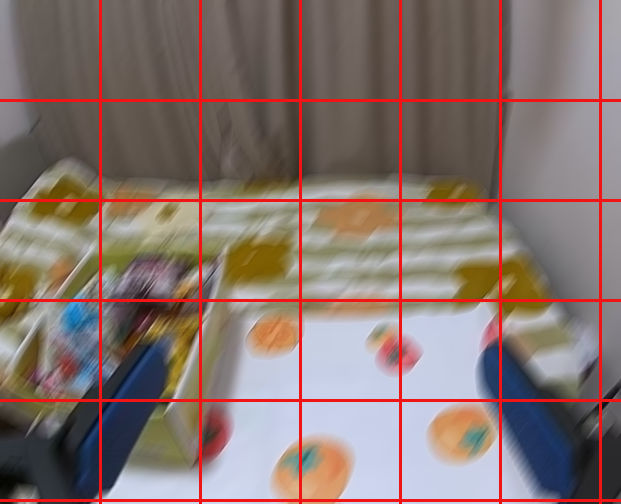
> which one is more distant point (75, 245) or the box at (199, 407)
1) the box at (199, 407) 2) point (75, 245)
2)
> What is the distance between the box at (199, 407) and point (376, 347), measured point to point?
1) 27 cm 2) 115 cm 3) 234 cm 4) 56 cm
1)
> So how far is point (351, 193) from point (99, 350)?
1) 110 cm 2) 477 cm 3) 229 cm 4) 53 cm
1)
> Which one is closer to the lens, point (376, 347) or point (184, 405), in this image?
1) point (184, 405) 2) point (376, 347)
1)
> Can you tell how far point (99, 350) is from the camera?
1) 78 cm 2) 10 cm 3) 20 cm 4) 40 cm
4)
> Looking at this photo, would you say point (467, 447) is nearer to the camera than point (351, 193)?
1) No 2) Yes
2)
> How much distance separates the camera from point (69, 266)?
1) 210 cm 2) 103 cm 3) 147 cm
2)
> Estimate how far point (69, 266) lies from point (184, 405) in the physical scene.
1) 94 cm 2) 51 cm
1)
